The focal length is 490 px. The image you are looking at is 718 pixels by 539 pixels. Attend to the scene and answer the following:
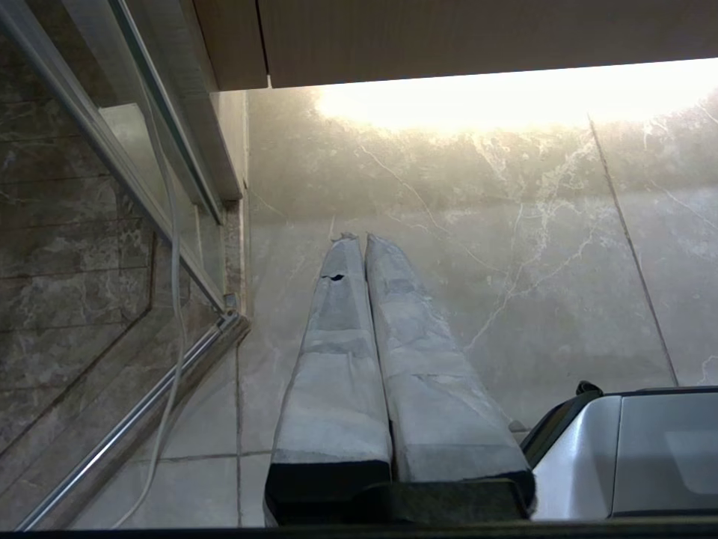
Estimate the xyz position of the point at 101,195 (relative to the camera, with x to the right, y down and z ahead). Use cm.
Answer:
(-38.7, -11.2, 69.2)

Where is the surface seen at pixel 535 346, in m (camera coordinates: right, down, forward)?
(0.240, 0.107, 0.678)

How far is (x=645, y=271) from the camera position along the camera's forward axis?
0.729 m

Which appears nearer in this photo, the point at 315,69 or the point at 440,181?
the point at 315,69

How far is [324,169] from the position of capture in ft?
2.517

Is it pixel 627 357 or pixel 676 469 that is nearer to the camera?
pixel 676 469

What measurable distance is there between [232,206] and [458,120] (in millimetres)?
402

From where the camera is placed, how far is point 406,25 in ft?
1.648

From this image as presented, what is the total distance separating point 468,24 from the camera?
1.686 feet

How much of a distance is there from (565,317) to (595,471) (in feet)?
1.024

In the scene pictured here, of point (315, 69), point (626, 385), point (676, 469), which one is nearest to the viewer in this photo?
point (676, 469)

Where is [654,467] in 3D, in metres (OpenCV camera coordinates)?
(0.238, 0.160, 0.403)

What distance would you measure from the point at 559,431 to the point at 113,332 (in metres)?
0.532

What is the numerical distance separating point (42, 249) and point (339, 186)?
44.6 cm

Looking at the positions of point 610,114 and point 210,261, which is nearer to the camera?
point 210,261

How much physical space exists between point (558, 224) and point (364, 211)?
0.960 ft

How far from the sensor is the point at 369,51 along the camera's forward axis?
525mm

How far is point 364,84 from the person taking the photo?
82.9cm

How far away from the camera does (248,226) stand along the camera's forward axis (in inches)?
27.82

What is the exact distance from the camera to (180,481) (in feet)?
1.866

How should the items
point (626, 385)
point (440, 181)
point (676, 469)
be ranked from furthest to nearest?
point (440, 181) → point (626, 385) → point (676, 469)

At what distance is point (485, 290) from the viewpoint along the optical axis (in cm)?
70.6

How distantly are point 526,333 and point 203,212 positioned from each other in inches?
18.33
